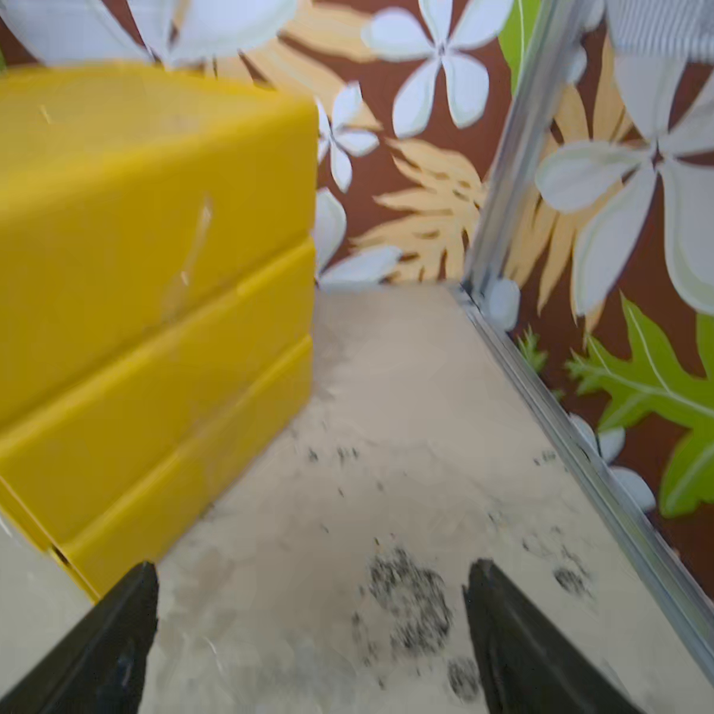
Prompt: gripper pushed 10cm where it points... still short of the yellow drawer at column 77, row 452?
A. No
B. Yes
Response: A. No

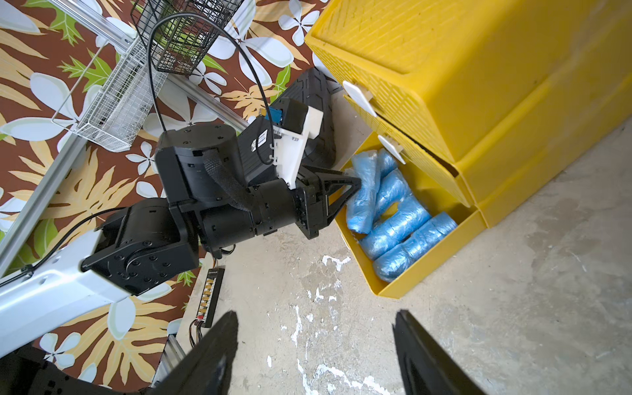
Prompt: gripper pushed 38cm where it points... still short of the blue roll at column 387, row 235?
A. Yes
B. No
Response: B. No

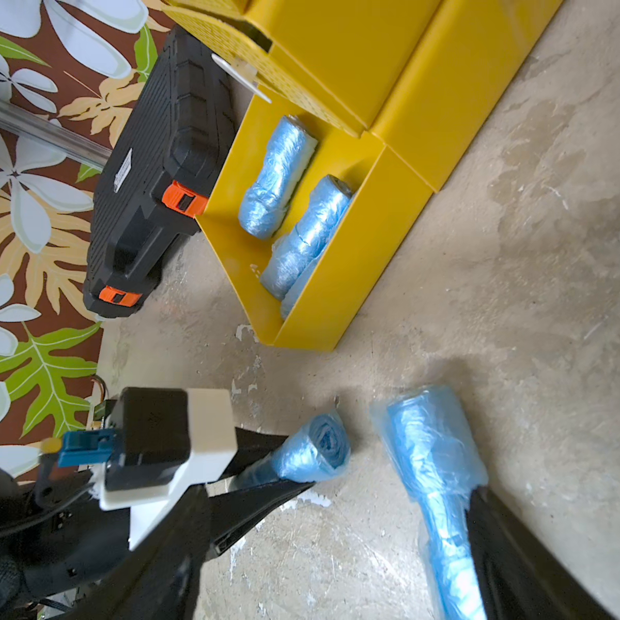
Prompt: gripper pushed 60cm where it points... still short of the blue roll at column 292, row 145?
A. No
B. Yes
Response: A. No

